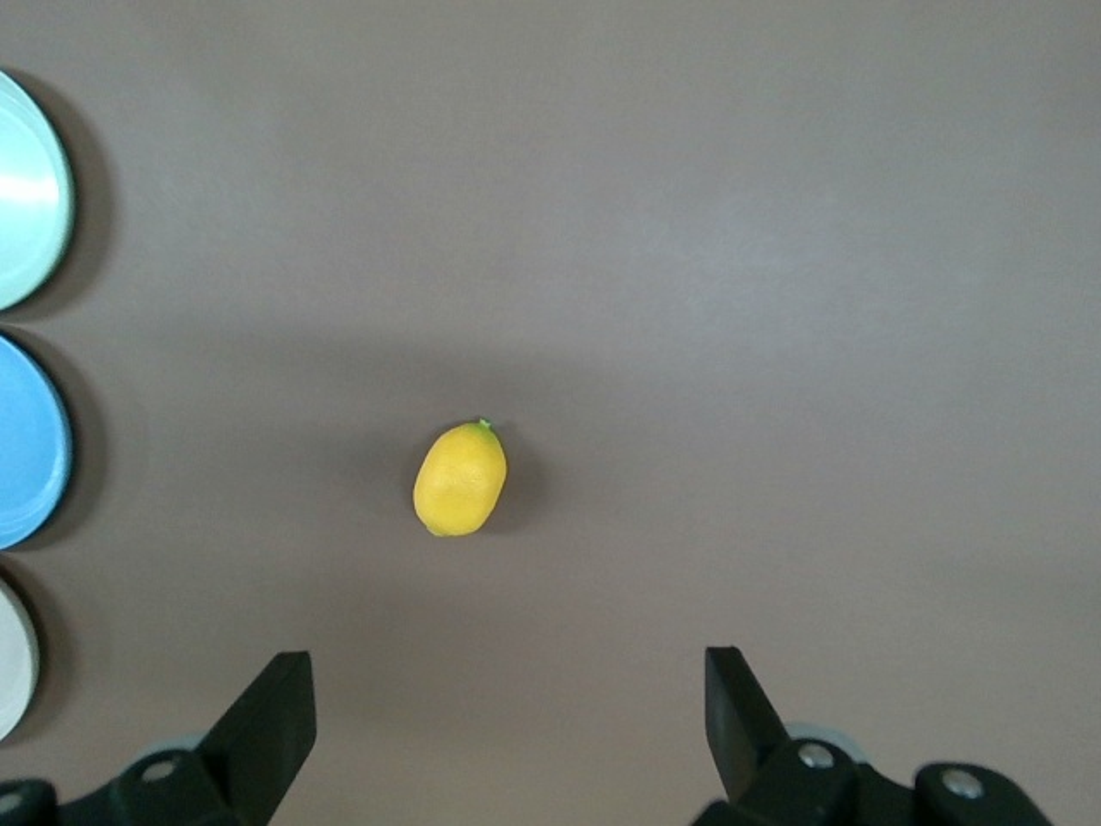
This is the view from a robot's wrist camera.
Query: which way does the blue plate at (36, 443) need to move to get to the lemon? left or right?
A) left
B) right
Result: B
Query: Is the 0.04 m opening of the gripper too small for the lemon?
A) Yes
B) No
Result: A
